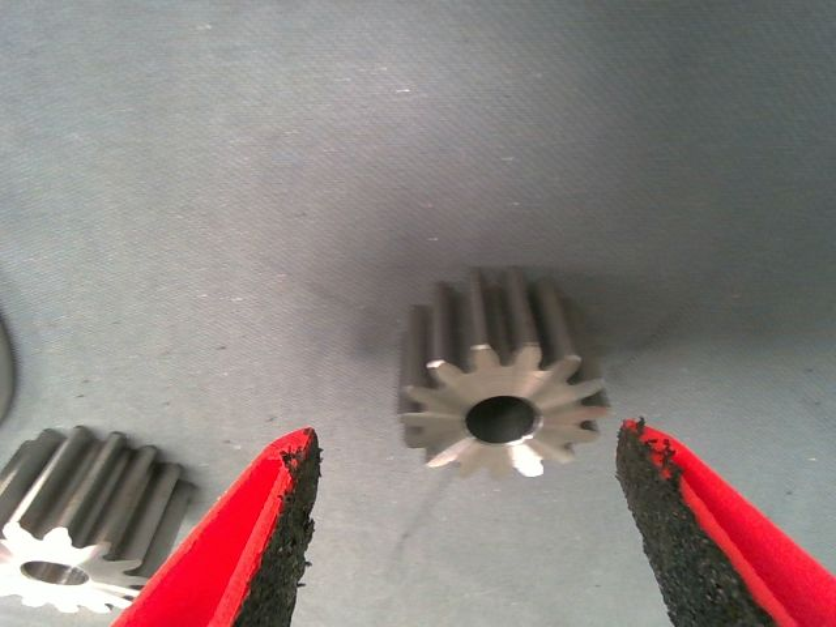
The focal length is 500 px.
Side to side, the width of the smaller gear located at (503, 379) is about 4 centimeters.
